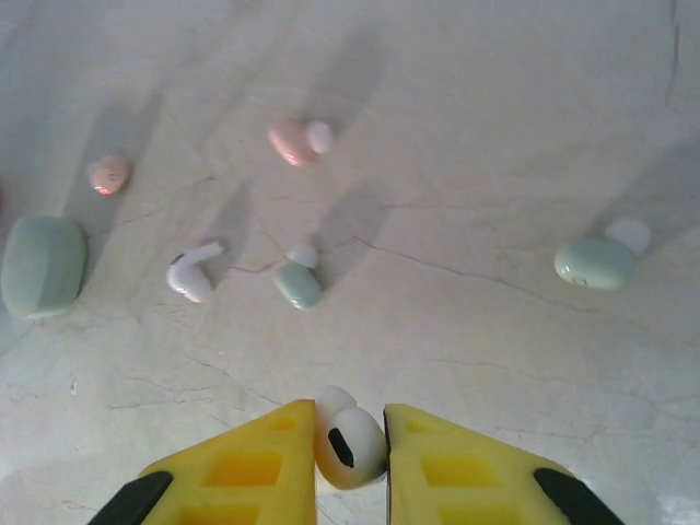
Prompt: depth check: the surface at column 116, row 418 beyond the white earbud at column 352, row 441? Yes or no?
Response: yes

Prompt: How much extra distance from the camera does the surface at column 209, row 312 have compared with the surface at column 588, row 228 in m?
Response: Depth-wise, the surface at column 209, row 312 exceeds the surface at column 588, row 228 by 0.070m.

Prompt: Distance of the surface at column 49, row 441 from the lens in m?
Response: Relative to the camera, the surface at column 49, row 441 sits at a depth of 0.267m.

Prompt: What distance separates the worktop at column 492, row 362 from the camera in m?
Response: The worktop at column 492, row 362 appears at a camera distance of 0.155m.

